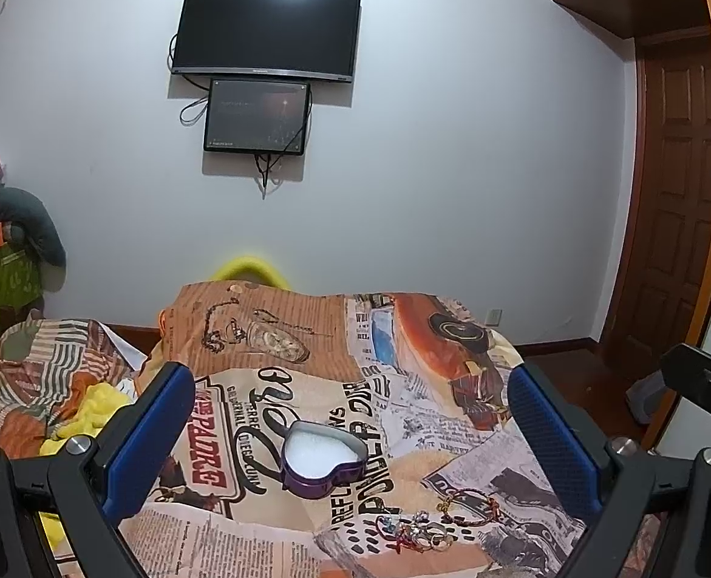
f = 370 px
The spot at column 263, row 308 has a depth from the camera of eighty-five centimetres.
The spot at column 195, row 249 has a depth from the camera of one hundred forty-four centimetres.
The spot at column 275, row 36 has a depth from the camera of one hundred seventeen centimetres.
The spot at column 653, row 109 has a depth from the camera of one hundred forty-three centimetres.
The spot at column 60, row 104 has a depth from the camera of one hundred nine centimetres.
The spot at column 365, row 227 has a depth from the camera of one hundred fifty-seven centimetres.
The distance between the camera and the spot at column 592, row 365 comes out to one hundred eighty-eight centimetres.
